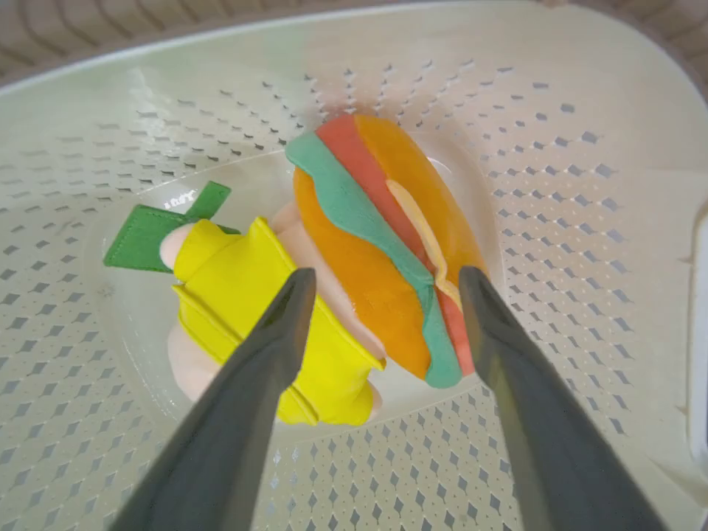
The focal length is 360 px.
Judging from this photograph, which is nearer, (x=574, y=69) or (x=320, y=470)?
(x=574, y=69)

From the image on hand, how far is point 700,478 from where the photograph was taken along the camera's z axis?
4.41 inches

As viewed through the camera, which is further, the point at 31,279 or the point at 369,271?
the point at 31,279

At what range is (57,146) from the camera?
0.14m

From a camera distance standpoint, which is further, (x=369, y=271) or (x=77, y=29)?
(x=369, y=271)

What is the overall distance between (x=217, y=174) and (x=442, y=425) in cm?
20.7

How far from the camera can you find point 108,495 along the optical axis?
20.3 centimetres

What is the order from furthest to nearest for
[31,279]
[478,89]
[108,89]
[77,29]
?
[31,279] → [478,89] → [108,89] → [77,29]

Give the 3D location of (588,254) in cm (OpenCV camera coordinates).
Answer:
(10.2, -0.4, 14.7)

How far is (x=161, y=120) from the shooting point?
0.14 meters

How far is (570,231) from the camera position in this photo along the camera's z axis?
0.15 metres

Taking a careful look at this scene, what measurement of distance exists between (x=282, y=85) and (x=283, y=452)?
0.23 metres

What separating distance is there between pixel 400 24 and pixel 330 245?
82 mm

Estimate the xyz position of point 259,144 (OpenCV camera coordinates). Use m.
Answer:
(-0.047, -0.060, 0.184)

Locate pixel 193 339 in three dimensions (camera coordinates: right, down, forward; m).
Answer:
(-0.071, 0.033, 0.170)

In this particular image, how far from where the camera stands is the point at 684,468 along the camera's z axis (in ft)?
0.39

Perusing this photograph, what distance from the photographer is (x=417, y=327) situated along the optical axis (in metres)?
0.14

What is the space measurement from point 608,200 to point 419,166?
0.243 ft

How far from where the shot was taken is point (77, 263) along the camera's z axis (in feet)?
0.70

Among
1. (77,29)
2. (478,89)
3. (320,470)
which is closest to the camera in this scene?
(77,29)

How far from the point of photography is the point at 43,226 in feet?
0.62

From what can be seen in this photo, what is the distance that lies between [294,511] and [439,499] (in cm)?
8.7

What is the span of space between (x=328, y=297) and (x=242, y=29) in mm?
103
